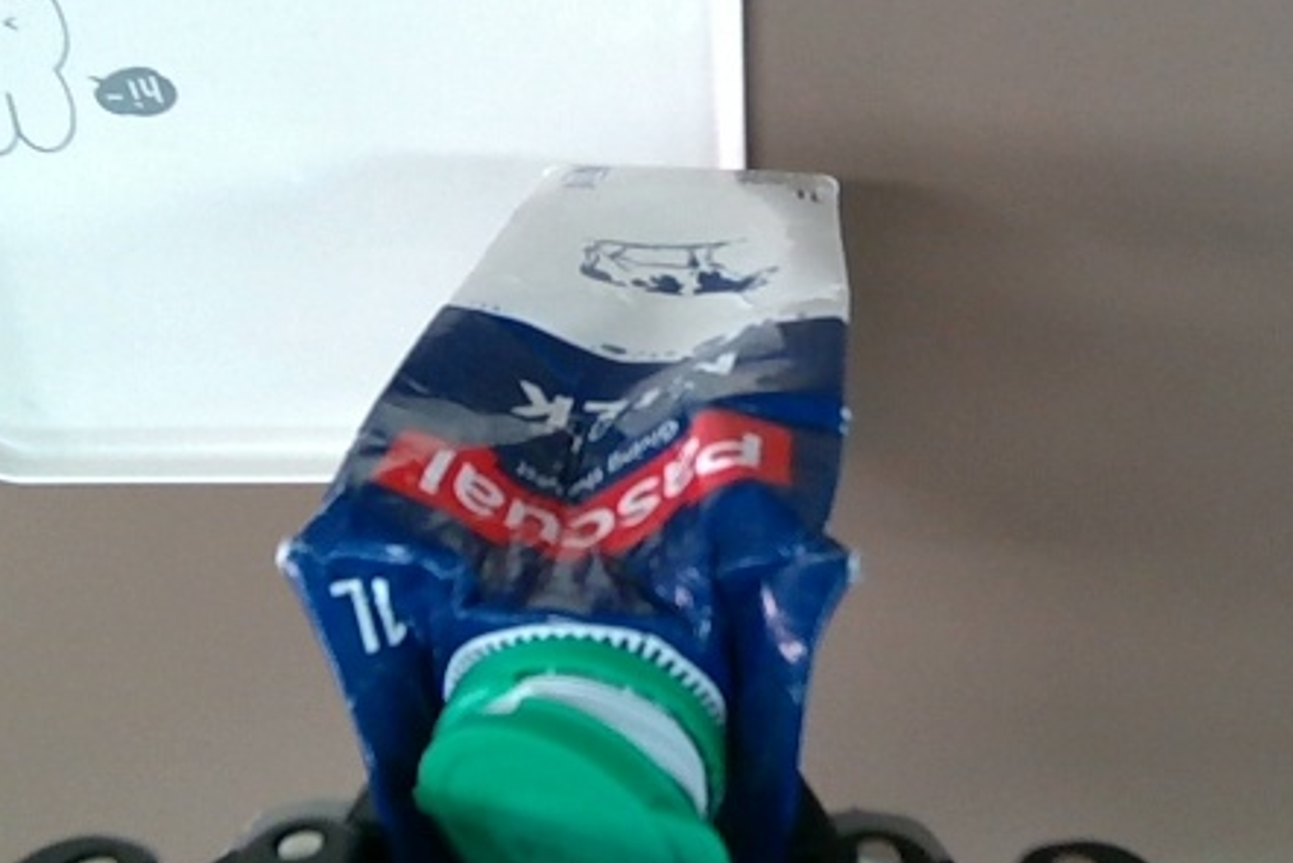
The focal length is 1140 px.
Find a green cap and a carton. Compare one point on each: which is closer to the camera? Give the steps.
Green cap: at (571, 788), depth ≈ 10.9 cm
Carton: at (601, 466), depth ≈ 14.2 cm
Compare the depths: 10.9 < 14.2
Closer to the camera: green cap
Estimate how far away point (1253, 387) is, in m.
0.392
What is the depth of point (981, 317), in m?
0.389
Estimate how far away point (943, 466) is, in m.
0.411
